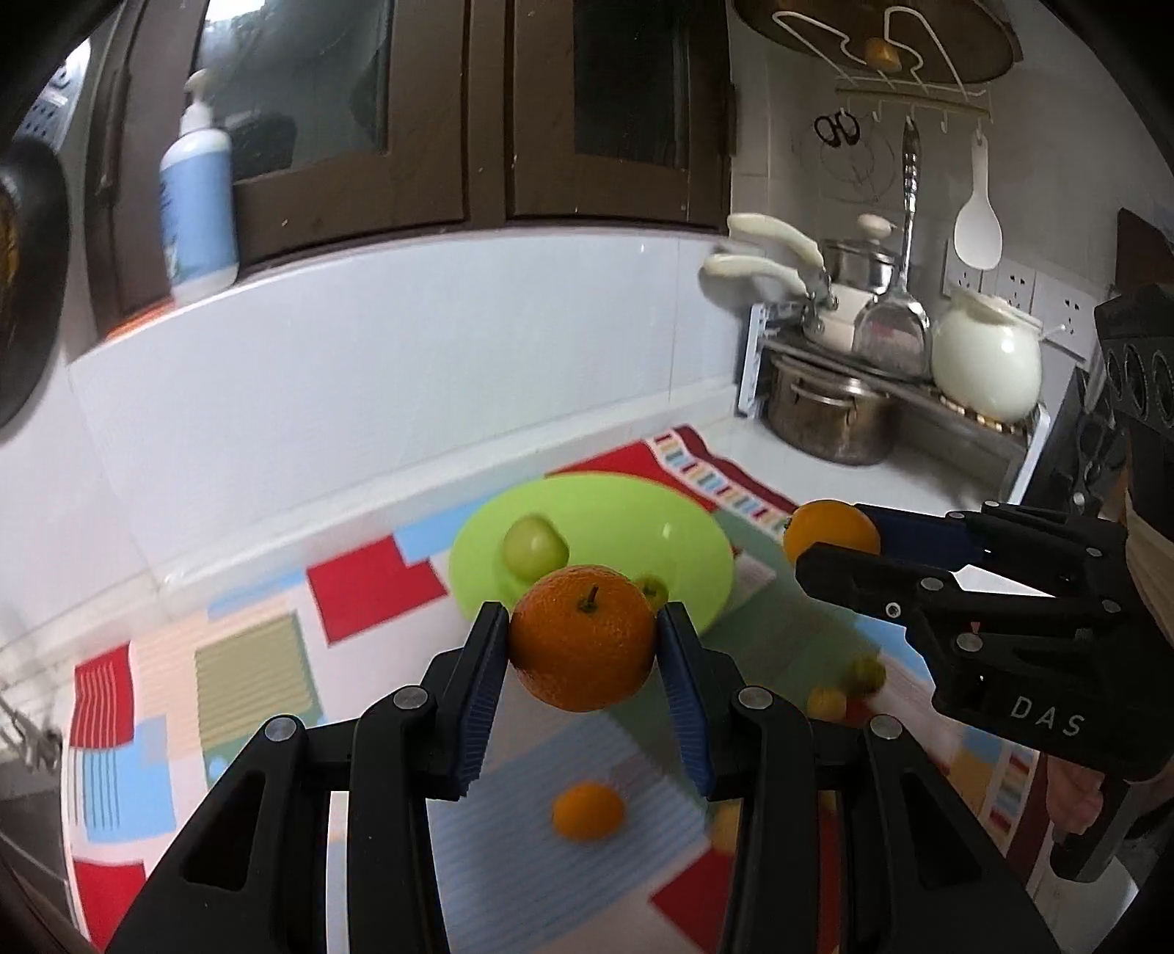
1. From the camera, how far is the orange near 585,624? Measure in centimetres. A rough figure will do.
10 centimetres
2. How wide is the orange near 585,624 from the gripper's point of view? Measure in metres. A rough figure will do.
0.04 metres
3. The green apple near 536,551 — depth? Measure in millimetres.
321 millimetres
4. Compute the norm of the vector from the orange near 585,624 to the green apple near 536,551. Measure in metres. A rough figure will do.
0.22 metres
